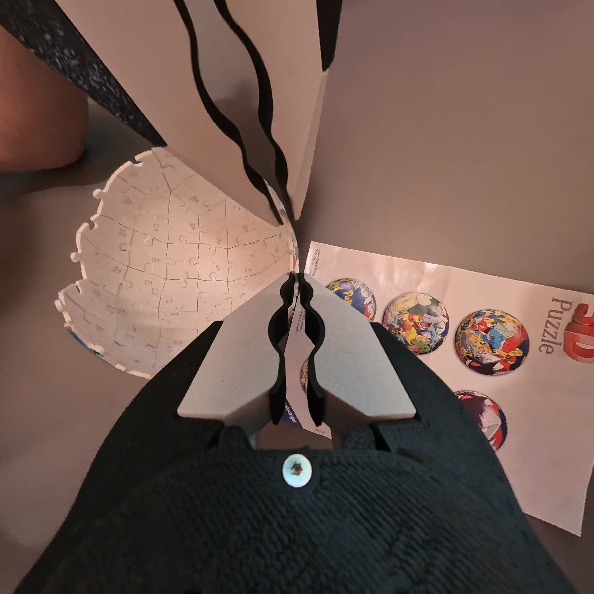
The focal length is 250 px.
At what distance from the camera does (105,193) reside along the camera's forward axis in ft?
0.461

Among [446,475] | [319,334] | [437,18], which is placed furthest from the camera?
[437,18]

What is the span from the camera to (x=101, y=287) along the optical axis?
0.497 ft

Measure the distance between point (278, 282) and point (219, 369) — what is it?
5.5 centimetres

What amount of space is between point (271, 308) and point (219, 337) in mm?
24

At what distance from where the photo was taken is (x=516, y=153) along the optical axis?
0.173 m

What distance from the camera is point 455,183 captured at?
0.594ft

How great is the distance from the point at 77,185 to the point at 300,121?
0.985 feet

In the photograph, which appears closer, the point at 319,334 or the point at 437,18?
the point at 319,334

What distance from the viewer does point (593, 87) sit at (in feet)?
0.535

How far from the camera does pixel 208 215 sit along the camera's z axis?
0.614 ft

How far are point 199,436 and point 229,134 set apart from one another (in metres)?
0.097

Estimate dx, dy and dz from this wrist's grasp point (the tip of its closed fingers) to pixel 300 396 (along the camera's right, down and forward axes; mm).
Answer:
(3, 95, 49)

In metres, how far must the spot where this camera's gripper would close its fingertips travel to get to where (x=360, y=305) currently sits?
0.068

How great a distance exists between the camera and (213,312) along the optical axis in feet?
0.653

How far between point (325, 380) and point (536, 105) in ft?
0.790

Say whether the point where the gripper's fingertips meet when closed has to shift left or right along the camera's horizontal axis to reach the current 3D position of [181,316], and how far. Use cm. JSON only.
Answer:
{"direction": "left", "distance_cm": 8.8}

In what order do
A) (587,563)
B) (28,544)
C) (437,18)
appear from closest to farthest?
(587,563), (437,18), (28,544)

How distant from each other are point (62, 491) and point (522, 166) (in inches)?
19.59

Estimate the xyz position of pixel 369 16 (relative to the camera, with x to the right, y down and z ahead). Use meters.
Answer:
(0.058, -0.225, 0.200)

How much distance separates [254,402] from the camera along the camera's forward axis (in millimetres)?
67

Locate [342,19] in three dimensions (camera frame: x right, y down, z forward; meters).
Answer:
(0.037, -0.228, 0.205)

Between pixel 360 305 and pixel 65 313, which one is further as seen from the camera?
pixel 360 305

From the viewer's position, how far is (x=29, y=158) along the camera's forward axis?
231mm

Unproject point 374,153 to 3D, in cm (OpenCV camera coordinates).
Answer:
(6.1, -11.3, 19.6)

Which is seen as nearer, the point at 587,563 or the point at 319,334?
the point at 319,334

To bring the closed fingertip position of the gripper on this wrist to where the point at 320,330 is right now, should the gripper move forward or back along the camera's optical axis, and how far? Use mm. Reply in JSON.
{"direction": "back", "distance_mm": 57}
